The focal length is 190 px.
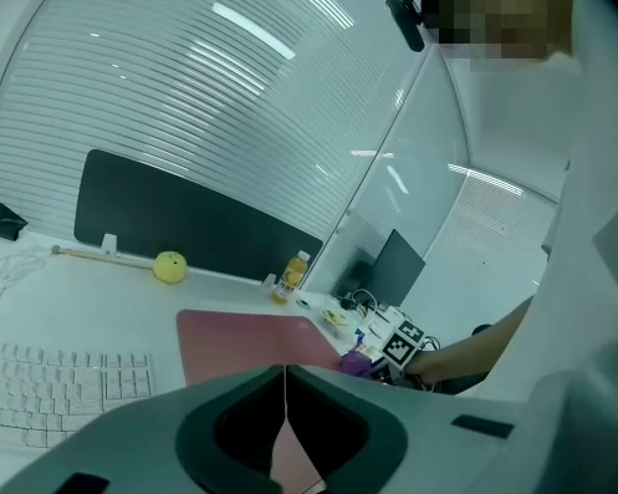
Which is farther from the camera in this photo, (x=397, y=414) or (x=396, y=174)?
(x=396, y=174)

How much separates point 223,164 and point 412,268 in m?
1.116

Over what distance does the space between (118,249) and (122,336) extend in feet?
0.921

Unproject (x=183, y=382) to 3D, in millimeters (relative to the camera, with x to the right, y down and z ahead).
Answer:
(-188, 203, 200)

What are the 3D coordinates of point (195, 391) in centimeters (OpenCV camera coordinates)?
(-4.7, 6.1, 5.7)

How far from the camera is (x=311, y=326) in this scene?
1.918 feet

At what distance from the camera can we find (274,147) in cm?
52.7

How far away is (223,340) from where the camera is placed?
1.084 ft

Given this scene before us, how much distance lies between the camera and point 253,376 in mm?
78

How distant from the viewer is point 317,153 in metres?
0.619

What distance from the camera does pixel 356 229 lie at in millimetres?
895

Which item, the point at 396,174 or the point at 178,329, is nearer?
the point at 178,329

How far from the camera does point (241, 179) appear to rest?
510 millimetres

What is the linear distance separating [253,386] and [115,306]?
1.227ft

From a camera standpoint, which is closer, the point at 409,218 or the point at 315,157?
the point at 315,157

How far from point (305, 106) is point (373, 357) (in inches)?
33.82

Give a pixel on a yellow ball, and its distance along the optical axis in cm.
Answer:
(168, 268), 37.3 cm

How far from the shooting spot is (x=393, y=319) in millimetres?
1235
